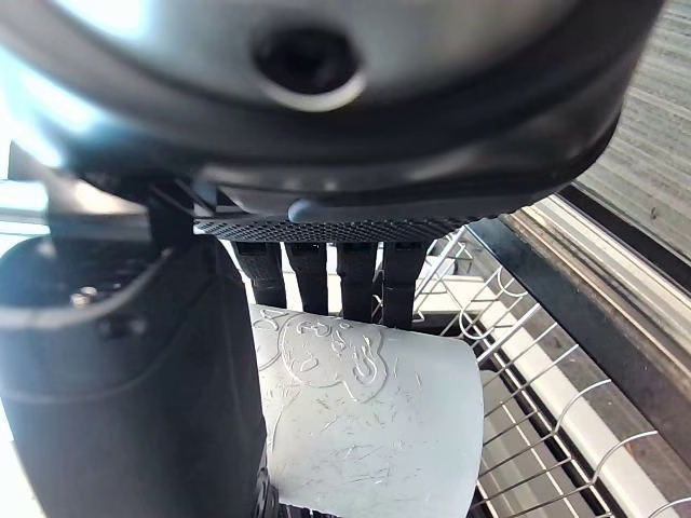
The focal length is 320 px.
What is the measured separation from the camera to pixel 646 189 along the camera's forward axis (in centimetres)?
60.8

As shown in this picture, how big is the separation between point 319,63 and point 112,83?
2.6 centimetres

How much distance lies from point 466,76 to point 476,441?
9.9cm

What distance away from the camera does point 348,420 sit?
0.096 meters

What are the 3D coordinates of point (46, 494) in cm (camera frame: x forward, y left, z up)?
(4.5, 4.2, -3.2)

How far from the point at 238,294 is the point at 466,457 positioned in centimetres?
8.5

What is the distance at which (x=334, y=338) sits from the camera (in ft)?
0.351

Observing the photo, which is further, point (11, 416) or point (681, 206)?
point (681, 206)

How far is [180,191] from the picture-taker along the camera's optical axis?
0.053m

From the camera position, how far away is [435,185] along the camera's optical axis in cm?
5.7

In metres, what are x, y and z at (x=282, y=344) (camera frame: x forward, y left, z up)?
(0.103, 0.020, -0.024)

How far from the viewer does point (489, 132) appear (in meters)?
0.049

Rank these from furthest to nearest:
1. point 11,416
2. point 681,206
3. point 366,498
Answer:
point 681,206 > point 366,498 > point 11,416

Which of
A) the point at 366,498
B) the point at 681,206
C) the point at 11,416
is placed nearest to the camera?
the point at 11,416

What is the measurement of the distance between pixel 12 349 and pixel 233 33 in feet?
0.153

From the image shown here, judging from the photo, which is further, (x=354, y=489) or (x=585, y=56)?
(x=354, y=489)

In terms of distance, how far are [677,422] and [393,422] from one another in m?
0.158

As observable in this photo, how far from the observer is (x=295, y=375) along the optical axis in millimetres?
99

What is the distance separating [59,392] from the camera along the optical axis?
4.2 centimetres

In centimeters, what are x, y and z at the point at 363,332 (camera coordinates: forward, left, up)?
(10.9, -0.7, -2.1)

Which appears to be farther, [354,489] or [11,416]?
[354,489]

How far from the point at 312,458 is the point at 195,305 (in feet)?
0.213

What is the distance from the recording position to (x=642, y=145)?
607 millimetres
